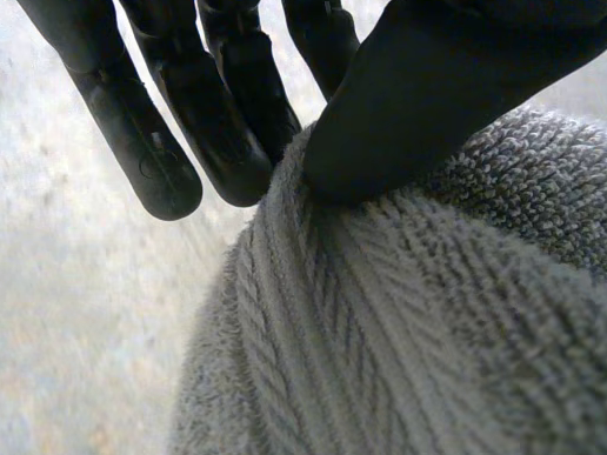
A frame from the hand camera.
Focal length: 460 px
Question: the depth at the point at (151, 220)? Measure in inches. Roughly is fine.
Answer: 29 in.

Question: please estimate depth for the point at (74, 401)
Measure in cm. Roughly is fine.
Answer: About 63 cm from the camera.

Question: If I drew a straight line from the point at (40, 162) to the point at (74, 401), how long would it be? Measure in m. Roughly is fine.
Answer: ~0.38 m

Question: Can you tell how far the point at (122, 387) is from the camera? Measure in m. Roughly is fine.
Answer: 0.65 m.

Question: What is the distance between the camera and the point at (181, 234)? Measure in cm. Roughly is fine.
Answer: I'd estimate 75 cm.

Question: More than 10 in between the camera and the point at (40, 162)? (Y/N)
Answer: Y

